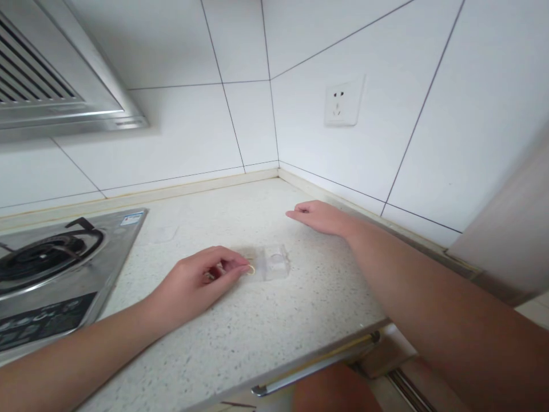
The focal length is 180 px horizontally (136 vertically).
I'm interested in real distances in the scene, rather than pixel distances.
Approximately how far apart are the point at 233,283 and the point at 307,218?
184mm

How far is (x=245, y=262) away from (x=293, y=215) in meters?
0.154

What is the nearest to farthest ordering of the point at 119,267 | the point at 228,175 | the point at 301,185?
1. the point at 119,267
2. the point at 301,185
3. the point at 228,175

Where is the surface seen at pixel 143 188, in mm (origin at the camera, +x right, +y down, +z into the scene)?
(-430, -77, 564)

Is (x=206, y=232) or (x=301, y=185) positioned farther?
(x=301, y=185)

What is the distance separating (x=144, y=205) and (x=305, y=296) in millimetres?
569

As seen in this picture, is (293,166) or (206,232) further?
(293,166)

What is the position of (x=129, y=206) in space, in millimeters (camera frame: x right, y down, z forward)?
(-464, 2, 549)

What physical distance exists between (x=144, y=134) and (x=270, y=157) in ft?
1.267

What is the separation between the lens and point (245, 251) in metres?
0.326

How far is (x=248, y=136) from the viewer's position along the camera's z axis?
1.869ft

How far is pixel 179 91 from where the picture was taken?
1.418 ft

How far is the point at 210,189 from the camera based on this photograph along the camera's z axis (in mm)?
631

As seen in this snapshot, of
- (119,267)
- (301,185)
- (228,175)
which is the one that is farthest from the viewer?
(228,175)

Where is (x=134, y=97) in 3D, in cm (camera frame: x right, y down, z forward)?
(-33.0, -33.9, 39.9)

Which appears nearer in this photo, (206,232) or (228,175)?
(206,232)

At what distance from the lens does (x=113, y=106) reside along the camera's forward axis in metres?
0.379

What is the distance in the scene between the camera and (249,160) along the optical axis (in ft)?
2.037

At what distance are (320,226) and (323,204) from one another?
0.052 metres

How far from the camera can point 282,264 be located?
292 mm

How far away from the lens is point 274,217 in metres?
0.426

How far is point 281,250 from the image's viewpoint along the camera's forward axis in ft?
1.052

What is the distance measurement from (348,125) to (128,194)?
0.660 metres
